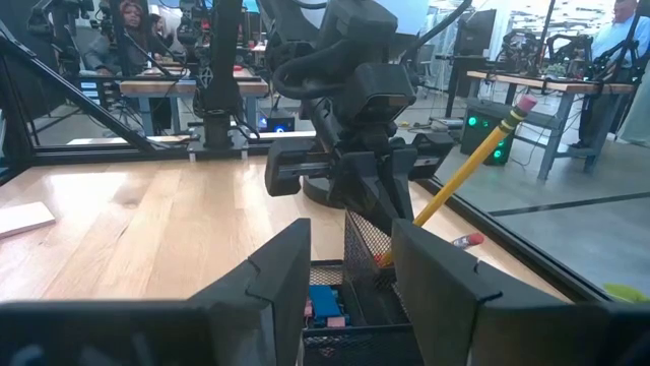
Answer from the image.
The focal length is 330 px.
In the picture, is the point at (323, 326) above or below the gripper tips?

below

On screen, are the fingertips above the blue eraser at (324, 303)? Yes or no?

yes

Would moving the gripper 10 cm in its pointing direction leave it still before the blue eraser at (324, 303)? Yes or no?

yes

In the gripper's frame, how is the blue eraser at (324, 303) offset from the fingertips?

left 0.9 cm, down 15.6 cm, forward 14.9 cm

